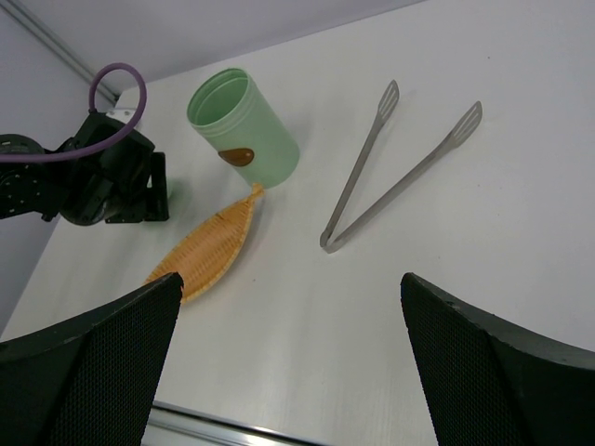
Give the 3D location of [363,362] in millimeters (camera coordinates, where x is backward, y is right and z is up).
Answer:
(-408, 74, -154)

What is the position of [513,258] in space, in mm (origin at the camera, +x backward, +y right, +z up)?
(-390, 233, -35)

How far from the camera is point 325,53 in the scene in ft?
2.27

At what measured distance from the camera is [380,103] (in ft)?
1.85

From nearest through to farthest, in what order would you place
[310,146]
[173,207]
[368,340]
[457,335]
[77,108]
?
[457,335]
[368,340]
[310,146]
[173,207]
[77,108]

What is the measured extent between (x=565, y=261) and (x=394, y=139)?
265 mm

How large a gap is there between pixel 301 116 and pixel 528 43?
0.35m

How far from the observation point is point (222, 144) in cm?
50.3

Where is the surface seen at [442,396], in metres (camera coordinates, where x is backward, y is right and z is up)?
(-0.106, 0.043, -0.050)

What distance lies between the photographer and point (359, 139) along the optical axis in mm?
559

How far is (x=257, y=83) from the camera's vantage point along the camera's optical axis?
0.74m

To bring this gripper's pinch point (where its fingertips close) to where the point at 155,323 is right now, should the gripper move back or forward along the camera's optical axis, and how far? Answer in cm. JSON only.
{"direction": "back", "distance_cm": 2.6}

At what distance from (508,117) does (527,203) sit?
13.0 centimetres

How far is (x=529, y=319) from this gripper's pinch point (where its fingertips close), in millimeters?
323

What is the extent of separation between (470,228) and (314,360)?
0.24 meters

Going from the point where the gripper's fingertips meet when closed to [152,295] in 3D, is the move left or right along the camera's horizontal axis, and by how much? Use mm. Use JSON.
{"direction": "left", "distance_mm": 44}

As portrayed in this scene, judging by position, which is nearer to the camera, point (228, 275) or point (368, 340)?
point (368, 340)

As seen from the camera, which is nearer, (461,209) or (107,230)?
(461,209)

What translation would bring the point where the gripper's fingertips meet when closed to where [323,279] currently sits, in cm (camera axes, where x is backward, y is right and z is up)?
(-32.8, 3.7, -4.9)

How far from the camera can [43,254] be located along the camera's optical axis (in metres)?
0.80

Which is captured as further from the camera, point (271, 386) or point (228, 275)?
point (228, 275)

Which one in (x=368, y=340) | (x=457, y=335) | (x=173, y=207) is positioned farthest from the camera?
(x=173, y=207)

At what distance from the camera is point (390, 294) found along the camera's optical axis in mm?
429

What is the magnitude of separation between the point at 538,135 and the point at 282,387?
43.7 centimetres

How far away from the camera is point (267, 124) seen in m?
0.51

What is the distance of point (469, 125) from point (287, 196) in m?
0.28

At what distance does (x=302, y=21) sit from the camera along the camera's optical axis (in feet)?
2.45
